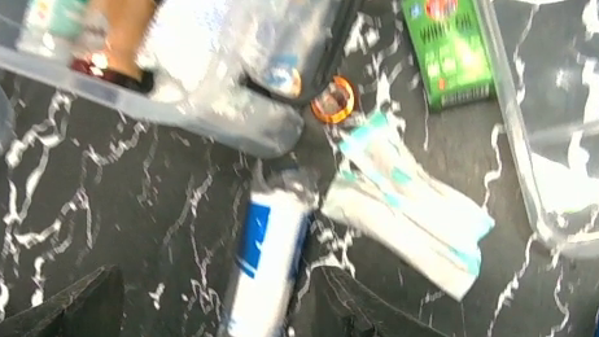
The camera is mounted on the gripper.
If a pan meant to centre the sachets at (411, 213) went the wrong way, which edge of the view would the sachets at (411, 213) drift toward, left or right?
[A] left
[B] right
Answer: [B] right
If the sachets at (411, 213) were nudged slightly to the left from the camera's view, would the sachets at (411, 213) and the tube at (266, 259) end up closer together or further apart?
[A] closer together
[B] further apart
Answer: [A] closer together
